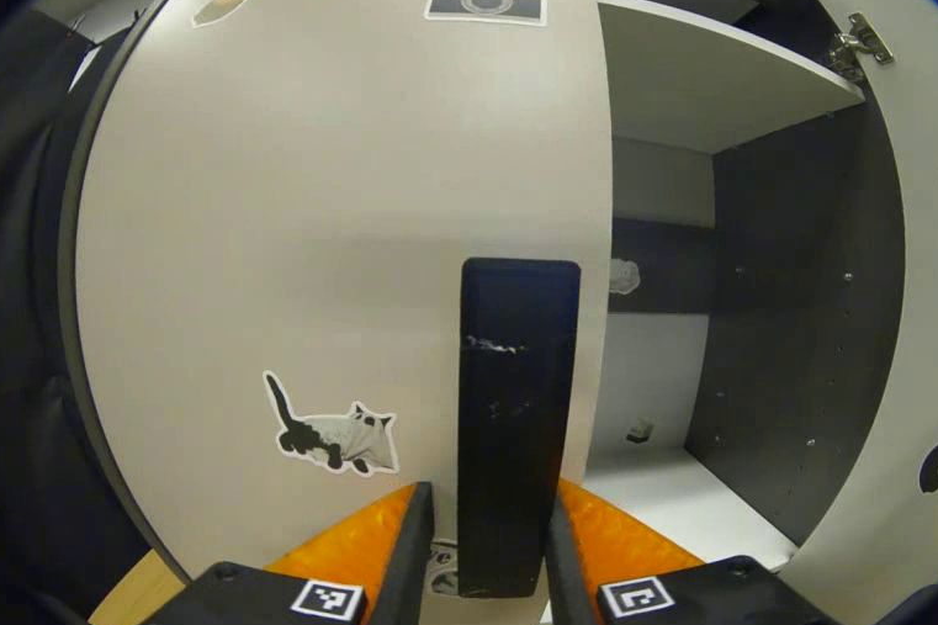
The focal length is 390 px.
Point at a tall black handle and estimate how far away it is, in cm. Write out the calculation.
Position in the image: (517, 397)
Edges: (458, 427), (566, 431)
Apparent size = √((566 - 458)² + (431 - 427)²) = 108 px
True size ≈ 2.9 cm
Distance from the camera = focal length · true size / apparent size = 390 · 2.9 / 108 = 10.5 cm
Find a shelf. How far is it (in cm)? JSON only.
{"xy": [701, 77], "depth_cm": 21.3}
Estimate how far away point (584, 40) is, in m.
0.117
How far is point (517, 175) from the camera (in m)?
0.123
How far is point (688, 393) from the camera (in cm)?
45.1
